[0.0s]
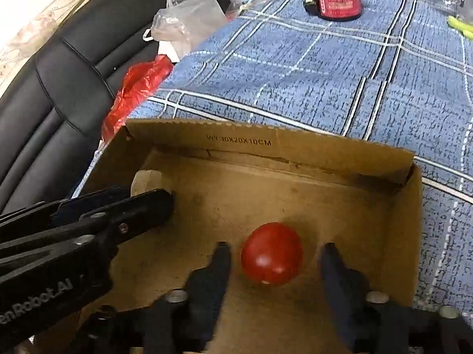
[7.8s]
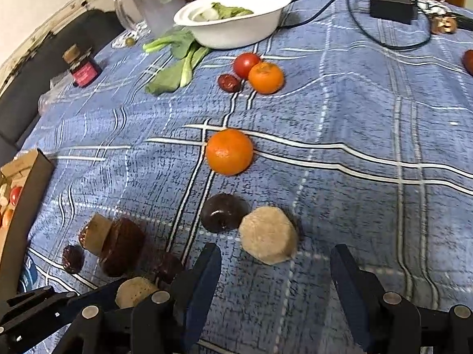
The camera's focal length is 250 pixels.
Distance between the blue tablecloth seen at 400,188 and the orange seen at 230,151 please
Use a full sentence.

The actual distance between the blue tablecloth seen at 400,188 and the orange seen at 230,151 is close to 0.117 metres.

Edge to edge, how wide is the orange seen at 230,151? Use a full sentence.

Side to side, the width of the orange seen at 230,151 is about 0.034 metres.

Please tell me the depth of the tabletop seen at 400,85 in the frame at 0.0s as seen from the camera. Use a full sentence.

Looking through the camera, the tabletop seen at 400,85 in the frame at 0.0s is about 0.156 metres away.

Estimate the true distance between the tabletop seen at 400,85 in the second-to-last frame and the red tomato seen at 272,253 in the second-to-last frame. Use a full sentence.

A straight line from the tabletop seen at 400,85 in the second-to-last frame to the red tomato seen at 272,253 in the second-to-last frame would be 0.147 metres long.

